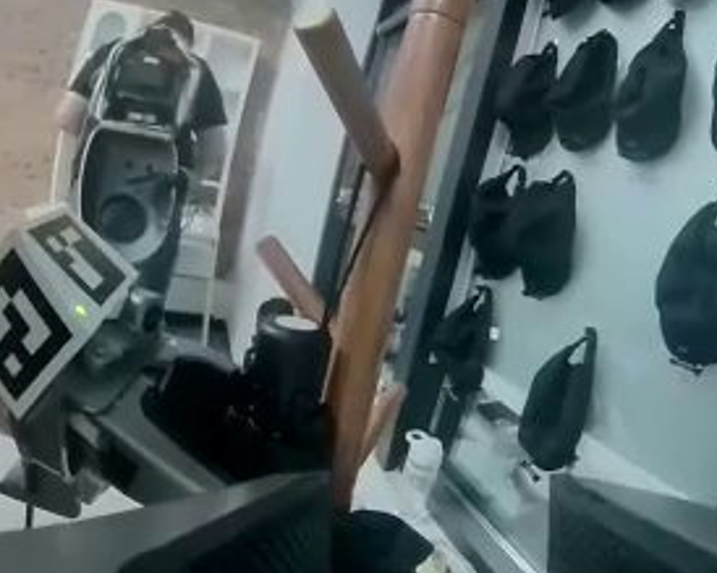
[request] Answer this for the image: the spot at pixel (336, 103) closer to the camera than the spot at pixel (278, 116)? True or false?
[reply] True
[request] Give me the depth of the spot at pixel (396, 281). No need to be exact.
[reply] 0.23 meters
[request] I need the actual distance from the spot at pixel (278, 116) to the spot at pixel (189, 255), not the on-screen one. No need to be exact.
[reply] 1.04 meters
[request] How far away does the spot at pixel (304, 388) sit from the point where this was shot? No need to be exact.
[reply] 0.21 meters
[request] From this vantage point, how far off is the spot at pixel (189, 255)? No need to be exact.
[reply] 2.47 meters
